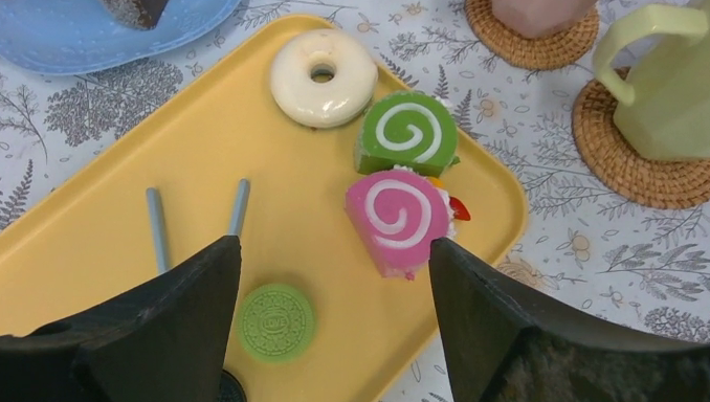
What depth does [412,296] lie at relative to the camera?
27.0 centimetres

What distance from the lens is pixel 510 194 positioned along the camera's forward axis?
29.0 centimetres

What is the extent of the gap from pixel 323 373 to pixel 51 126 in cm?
24.2

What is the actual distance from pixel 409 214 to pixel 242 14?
20.3 centimetres

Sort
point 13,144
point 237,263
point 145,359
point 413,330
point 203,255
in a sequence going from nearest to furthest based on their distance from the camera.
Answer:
point 145,359 → point 203,255 → point 237,263 → point 413,330 → point 13,144

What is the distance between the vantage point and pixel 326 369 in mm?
254

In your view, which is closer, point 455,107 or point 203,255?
point 203,255

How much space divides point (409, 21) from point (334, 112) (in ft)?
0.370

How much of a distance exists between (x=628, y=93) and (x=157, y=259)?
296 mm

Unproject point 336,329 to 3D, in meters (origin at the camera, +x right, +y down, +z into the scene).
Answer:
(-0.011, 0.074, 0.262)

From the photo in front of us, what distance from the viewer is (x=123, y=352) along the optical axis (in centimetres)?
6.7

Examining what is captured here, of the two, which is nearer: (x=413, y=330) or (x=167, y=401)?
(x=167, y=401)

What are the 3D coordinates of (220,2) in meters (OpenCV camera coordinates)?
(-0.098, -0.144, 0.322)

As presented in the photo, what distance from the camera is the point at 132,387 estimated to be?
0.230 feet

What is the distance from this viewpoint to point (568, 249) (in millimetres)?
288

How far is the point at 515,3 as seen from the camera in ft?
0.981

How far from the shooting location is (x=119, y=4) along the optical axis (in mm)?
295

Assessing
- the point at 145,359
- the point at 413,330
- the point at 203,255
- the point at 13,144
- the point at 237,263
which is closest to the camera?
the point at 145,359

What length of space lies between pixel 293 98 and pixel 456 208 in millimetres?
119

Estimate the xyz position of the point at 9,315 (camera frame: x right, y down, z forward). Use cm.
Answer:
(-20.1, 6.7, 25.4)

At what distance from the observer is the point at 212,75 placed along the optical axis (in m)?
0.301

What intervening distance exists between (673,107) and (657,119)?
1.6 centimetres
